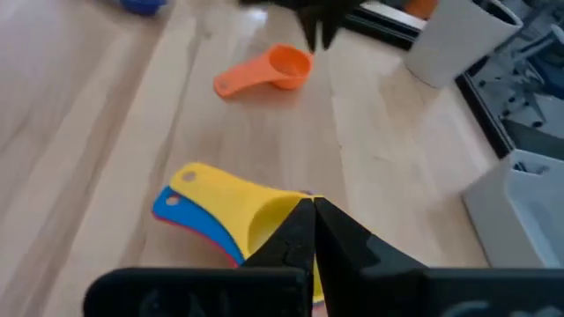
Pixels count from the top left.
does pixel (416, 169) sit further than 50 centimetres away from the lens
Answer in JSON.
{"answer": false}
I want to know how far pixel (81, 20) is from the camera. Measure in centimeters. Answer in JSON.
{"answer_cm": 32.8}
How far is pixel (399, 232) from where the picture was taken? Measure in centimeters. Answer in JSON.
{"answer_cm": 30.7}
Give me the range from the camera to pixel (34, 266). Measure in centimeters. Answer in JSON.
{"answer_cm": 18.8}
More than 50 centimetres between the camera and pixel (92, 245)? Answer in JSON.
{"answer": false}
nearer the camera? pixel (344, 240) or pixel (45, 260)
Answer in JSON.
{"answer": "pixel (344, 240)"}
